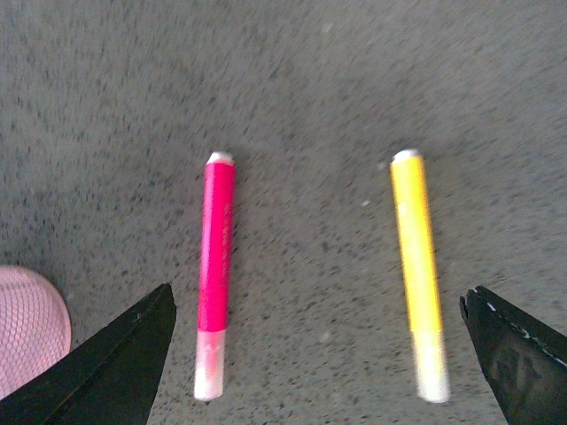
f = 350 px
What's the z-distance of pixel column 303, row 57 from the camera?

around 21.3 cm

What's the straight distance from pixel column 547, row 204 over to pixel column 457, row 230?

around 5.3 cm

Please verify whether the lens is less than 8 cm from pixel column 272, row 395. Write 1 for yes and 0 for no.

0

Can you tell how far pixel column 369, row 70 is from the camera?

around 21.1 cm

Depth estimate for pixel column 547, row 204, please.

around 19.8 cm

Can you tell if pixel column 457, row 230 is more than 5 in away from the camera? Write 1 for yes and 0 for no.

1

